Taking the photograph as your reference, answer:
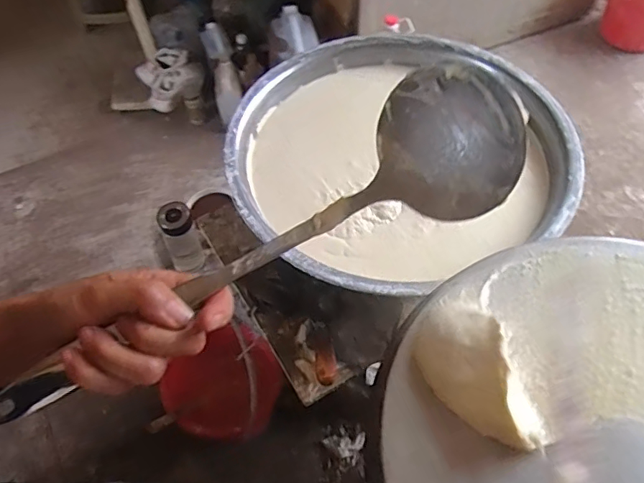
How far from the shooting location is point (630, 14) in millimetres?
1857

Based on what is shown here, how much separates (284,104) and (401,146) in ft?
2.03

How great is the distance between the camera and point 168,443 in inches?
46.95

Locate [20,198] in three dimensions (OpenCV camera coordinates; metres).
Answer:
(-0.906, -0.128, 1.522)

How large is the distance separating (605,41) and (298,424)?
1.76 meters

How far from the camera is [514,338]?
452mm

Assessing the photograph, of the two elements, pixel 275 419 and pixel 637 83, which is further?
pixel 637 83

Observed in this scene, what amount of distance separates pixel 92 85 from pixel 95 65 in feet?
0.31

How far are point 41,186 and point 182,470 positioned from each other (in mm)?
954

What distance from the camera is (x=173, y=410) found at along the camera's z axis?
3.395ft

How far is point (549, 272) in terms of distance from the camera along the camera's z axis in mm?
488

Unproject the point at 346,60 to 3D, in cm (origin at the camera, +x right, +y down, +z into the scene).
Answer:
(4.5, -33.3, 95.0)

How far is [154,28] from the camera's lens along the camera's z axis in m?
1.82

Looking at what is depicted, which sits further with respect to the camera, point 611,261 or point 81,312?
point 611,261

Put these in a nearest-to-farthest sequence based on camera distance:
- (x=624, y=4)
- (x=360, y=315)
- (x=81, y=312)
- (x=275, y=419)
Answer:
(x=81, y=312) < (x=360, y=315) < (x=275, y=419) < (x=624, y=4)

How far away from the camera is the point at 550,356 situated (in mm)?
439

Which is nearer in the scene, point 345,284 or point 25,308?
point 25,308

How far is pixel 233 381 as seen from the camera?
3.610 feet

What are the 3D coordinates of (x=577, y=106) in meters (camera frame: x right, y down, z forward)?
(0.883, -0.466, 1.805)

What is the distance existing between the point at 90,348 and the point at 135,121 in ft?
5.20

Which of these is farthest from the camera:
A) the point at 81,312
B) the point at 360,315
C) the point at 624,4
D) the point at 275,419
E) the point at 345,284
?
the point at 624,4

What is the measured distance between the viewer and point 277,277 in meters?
0.85

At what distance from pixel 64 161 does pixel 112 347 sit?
152.4 cm
